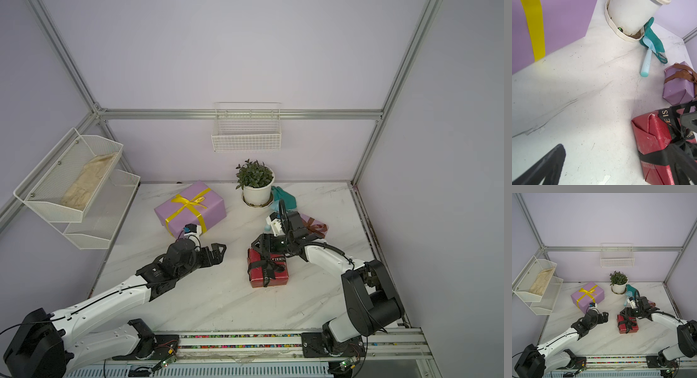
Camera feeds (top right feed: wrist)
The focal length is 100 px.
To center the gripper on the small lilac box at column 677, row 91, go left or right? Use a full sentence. Relative to my fingers, the small lilac box at column 677, row 91 is on my right.
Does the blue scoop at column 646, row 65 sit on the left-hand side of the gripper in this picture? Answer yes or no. No.
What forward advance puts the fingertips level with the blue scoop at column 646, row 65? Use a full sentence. Along where the gripper points, the separation between its tips and the blue scoop at column 646, row 65 is 27.7 cm.
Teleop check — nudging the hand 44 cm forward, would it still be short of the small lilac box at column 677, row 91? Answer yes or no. No.
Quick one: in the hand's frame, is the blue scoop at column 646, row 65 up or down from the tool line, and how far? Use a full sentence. Seen from the wrist camera, the blue scoop at column 646, row 65 sits off the gripper axis vertically, at 0.4 cm up.
